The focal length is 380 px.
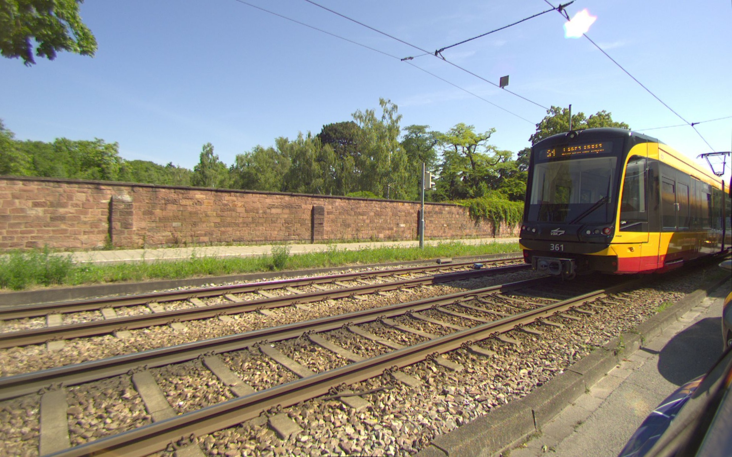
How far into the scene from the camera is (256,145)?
63.7 meters

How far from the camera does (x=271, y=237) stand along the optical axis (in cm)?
1524

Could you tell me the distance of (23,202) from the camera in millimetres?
10431

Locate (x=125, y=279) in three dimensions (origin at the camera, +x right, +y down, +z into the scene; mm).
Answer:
(-4420, 1007, 7101)

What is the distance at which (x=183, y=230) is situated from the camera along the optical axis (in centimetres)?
1306

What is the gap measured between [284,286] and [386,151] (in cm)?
3369

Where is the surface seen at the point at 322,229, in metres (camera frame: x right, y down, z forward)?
(-1.71, 0.25, 16.66)

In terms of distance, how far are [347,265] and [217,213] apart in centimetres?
624

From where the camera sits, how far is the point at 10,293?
5901 mm

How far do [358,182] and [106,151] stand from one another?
49199 mm

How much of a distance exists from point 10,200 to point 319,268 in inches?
340

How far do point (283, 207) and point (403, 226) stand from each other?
7.15m

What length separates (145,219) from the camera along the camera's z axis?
484 inches

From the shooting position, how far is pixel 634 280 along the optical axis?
357 inches

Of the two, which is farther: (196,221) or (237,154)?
(237,154)

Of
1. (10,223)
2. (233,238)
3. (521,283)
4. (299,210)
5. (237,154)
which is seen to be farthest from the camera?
(237,154)

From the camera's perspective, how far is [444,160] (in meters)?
57.6

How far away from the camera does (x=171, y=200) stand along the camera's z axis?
12.8m

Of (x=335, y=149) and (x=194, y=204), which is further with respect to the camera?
(x=335, y=149)

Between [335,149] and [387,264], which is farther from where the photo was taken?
[335,149]

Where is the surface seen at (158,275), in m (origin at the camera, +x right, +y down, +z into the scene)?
(-4.02, 0.98, 7.52)

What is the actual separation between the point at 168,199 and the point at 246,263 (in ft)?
18.1

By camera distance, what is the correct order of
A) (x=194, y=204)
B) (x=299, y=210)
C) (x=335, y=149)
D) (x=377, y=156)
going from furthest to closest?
(x=335, y=149) → (x=377, y=156) → (x=299, y=210) → (x=194, y=204)
